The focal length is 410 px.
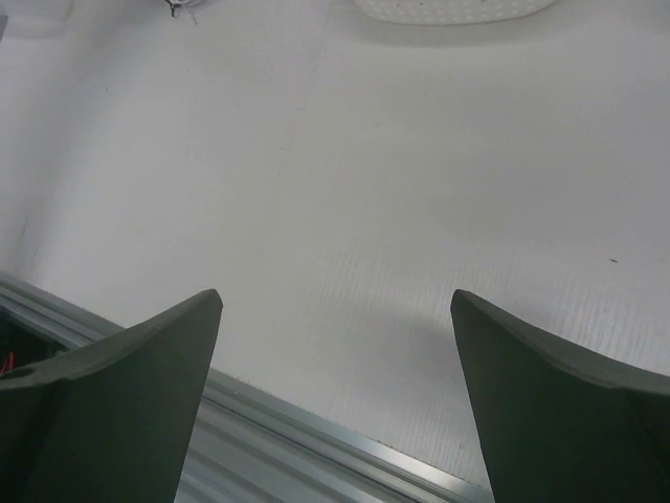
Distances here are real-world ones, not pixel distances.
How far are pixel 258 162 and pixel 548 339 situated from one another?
0.358 metres

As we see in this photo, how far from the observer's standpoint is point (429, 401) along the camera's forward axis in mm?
314

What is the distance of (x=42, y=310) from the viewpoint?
514 millimetres

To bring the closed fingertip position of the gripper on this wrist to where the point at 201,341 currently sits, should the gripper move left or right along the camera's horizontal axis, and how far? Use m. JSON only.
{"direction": "left", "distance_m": 0.042}

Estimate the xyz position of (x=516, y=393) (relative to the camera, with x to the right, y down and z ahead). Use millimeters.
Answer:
(43, 33, 97)

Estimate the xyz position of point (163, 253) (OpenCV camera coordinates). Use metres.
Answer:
(-0.188, -0.004, 0.444)

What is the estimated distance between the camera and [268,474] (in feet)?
1.177

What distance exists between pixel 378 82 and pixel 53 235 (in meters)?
0.453

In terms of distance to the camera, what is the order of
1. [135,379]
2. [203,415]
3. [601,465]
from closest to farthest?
[601,465] → [135,379] → [203,415]

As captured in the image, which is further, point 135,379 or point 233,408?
point 233,408

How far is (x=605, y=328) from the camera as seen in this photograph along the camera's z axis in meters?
0.276

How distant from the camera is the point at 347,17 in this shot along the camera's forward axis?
395mm

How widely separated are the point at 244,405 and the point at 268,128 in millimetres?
271

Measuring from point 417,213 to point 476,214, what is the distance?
47 millimetres

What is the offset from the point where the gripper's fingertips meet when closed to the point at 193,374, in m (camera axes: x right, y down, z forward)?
(-0.042, 0.018, -0.025)

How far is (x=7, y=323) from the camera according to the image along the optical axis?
515mm

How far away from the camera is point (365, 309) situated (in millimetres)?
345

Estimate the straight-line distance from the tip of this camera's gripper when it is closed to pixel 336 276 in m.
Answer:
0.210

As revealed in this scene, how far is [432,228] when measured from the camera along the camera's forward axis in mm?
332

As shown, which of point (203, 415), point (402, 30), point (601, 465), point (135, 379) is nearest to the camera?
point (601, 465)

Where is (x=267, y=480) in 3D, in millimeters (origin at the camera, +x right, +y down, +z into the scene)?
(-61, 198, 358)

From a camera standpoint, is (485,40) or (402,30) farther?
(402,30)

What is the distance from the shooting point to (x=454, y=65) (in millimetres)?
345

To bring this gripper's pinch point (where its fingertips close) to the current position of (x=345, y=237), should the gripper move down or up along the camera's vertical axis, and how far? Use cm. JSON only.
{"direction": "up", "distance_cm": 3.5}

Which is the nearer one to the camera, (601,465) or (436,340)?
(601,465)

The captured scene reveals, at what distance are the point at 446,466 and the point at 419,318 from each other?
11.2 cm

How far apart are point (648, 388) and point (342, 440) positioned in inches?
12.04
